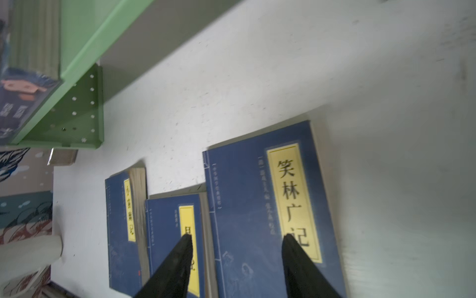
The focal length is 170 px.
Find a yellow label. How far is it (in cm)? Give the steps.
Location: (286, 169)
Edges: (277, 209), (310, 202)
Span in pixels = √((310 − 277)² + (209 − 202)²) = 34 px
Actual span ≈ 3.0 cm
Distance = focal length × actual span / span in pixels = 170 × 3.0 / 34 = 15.0 cm
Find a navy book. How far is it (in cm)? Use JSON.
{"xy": [268, 200], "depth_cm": 15.9}
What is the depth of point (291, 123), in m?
0.166
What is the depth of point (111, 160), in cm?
34.4
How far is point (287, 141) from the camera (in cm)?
14.9
